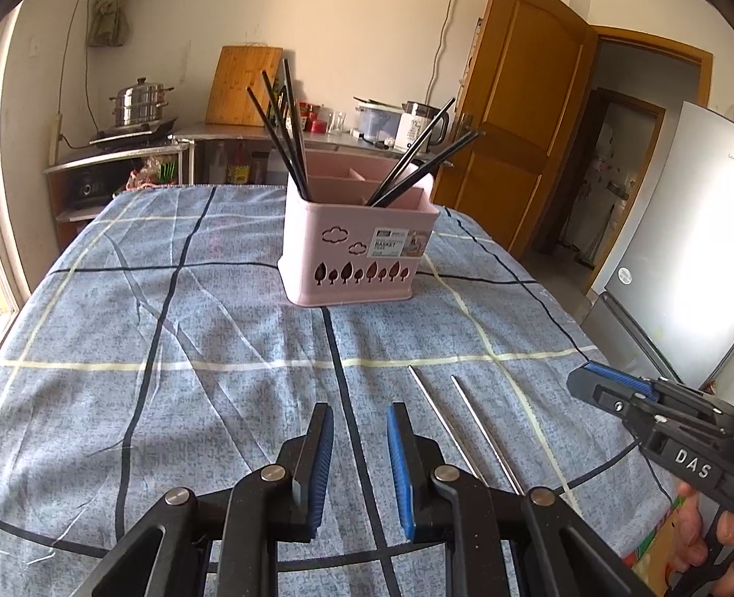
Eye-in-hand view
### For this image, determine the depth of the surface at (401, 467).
0.078 m

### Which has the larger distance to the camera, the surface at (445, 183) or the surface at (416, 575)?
the surface at (445, 183)

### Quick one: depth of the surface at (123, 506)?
0.119 m

